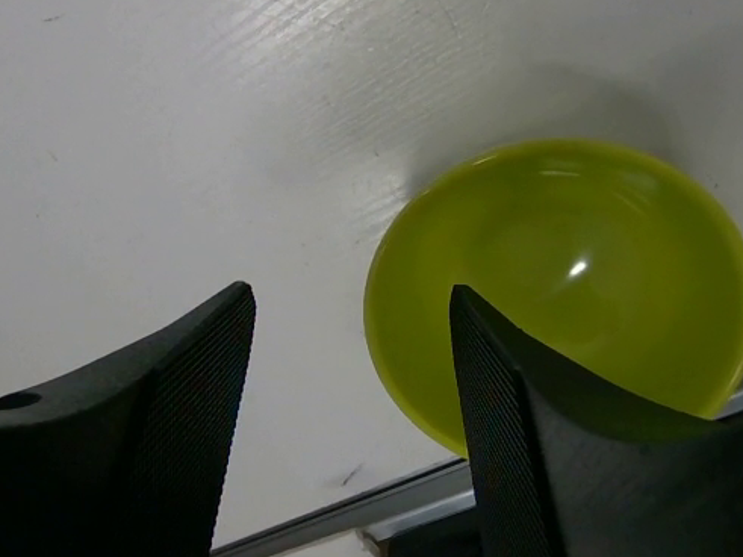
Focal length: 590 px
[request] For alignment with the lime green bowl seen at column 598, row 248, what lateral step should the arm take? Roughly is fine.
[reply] 8 cm right
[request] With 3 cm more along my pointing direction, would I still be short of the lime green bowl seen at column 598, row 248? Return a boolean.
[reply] true
